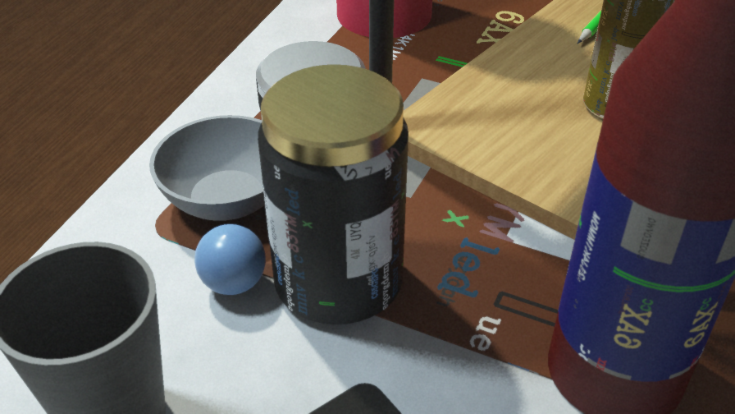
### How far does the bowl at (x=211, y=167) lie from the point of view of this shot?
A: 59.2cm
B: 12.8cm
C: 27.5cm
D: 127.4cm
A

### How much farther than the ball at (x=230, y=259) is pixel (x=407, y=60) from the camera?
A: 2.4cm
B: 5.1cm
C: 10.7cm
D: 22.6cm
D

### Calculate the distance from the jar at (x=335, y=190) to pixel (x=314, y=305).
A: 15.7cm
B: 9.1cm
B

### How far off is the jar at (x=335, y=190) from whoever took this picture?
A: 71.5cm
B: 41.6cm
B

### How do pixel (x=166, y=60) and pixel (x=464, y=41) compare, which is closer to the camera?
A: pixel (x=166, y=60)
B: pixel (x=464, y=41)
B

